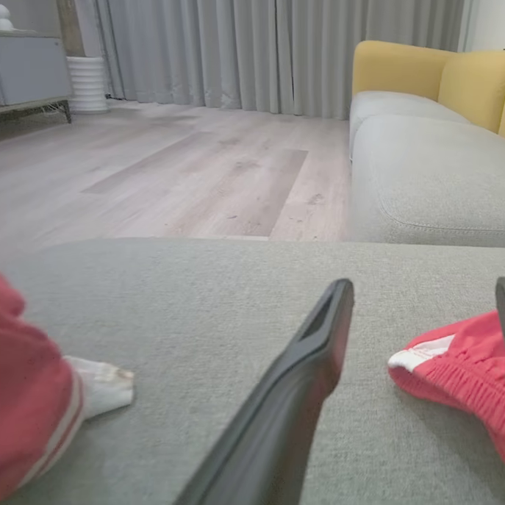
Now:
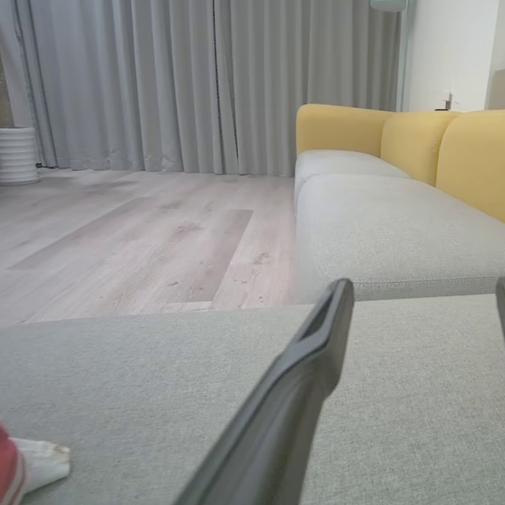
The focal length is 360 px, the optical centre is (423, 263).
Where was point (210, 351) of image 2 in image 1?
[280, 282]
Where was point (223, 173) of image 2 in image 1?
[279, 112]
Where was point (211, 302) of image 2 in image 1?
[268, 237]
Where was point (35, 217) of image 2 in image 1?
[105, 145]
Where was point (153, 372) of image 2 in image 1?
[221, 298]
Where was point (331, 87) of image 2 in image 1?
[391, 24]
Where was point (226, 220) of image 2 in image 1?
[281, 159]
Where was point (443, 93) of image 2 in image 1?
out of view
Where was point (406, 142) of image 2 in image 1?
[468, 86]
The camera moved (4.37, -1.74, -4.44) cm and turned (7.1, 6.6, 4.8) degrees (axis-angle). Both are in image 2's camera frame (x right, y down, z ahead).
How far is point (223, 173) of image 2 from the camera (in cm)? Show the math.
Match in image 1: (279, 112)
Lens distortion: small
Corrected for the turn = (279, 112) rotated by (-7.1, -6.6, -4.8) degrees = (225, 170)
Shift in y = 170 − 173 = -3 px, too small to triangulate
Estimated depth ≈ 328.1 cm
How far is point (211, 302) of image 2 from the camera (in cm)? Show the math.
Match in image 1: (268, 237)
Lens distortion: small
Corrected for the turn = (268, 237) rotated by (-7.1, -6.6, -4.8) degrees = (216, 297)
Shift in x = 216 − 211 = 5 px, too small to triangulate
Estimated depth ≈ 111.8 cm
